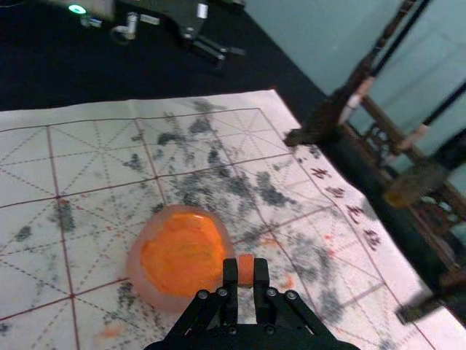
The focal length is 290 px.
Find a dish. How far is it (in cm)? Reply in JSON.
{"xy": [149, 272], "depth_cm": 24.1}
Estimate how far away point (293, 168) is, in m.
0.390
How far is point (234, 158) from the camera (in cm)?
37.4
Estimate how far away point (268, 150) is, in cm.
40.1
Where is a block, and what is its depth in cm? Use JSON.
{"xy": [245, 270], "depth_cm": 15.0}
